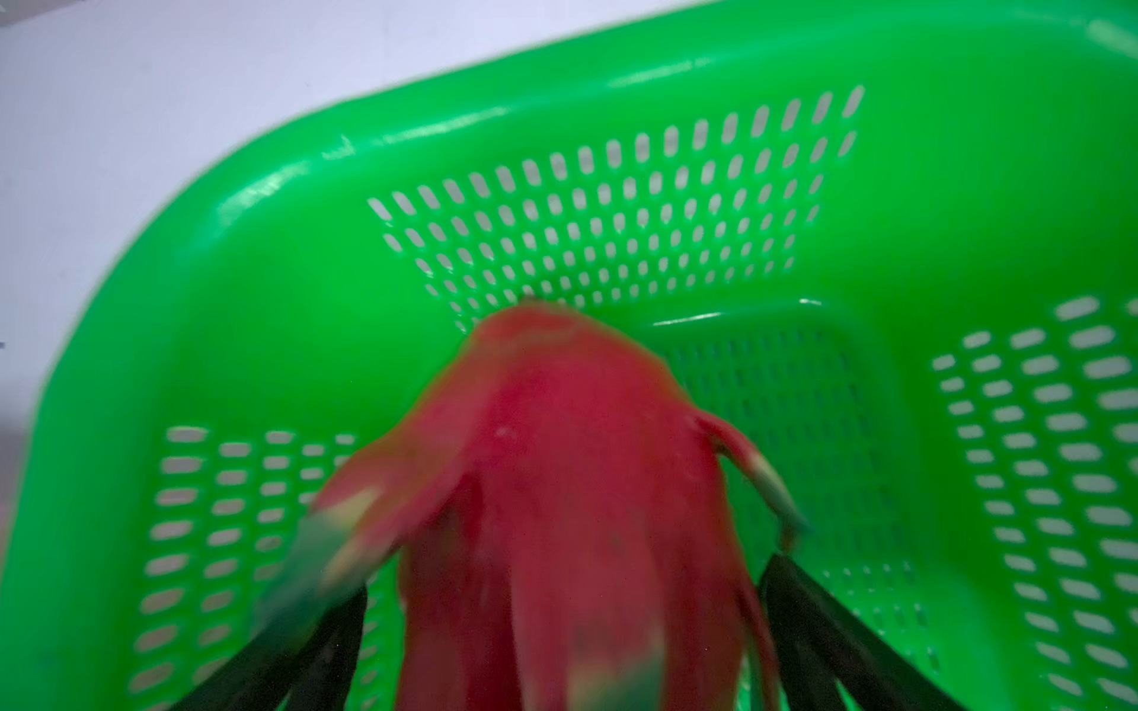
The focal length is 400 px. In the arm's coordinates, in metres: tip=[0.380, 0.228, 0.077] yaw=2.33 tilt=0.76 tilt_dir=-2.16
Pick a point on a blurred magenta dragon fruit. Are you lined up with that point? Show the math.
Blurred magenta dragon fruit: at (572, 461)
Where the gripper would land if lowered straight down: (562, 577)
Offset right in the image: about 0.006 m
Offset up in the image: about 0.025 m
Image right, in the arm's axes = (cos(yaw), sin(yaw)) = (cos(2.33), sin(2.33)) = (-0.688, 0.725)
Image up, in the arm's axes = (-sin(yaw), cos(yaw)) = (-0.725, -0.688)
Move = offset right * image right + offset up * image up = 0.006 * (-0.688, 0.725) + 0.025 * (-0.725, -0.688) = (-0.022, -0.013) m
Goal = tip + move = (0.380, 0.228) + (-0.022, -0.013) = (0.358, 0.215) m
Length of the move = sqrt((-0.022)^2 + (-0.013)^2) = 0.026 m
Lined up (within 0.02 m)? 0.026 >= 0.02, so no
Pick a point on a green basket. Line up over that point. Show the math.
Green basket: at (923, 154)
Where the gripper would land if lowered straight down: (562, 577)
Offset right in the image: about 0.095 m
Offset up in the image: about 0.096 m
Image right, in the arm's axes = (cos(yaw), sin(yaw)) = (cos(2.33), sin(2.33)) = (-0.688, 0.725)
Image up, in the arm's axes = (-sin(yaw), cos(yaw)) = (-0.725, -0.688)
Move = offset right * image right + offset up * image up = 0.095 * (-0.688, 0.725) + 0.096 * (-0.725, -0.688) = (-0.135, 0.003) m
Goal = tip + move = (0.380, 0.228) + (-0.135, 0.003) = (0.245, 0.231) m
Length of the move = sqrt((-0.135)^2 + 0.003^2) = 0.135 m
Lined up before moving (within 0.02 m)? 0.135 >= 0.02, so no
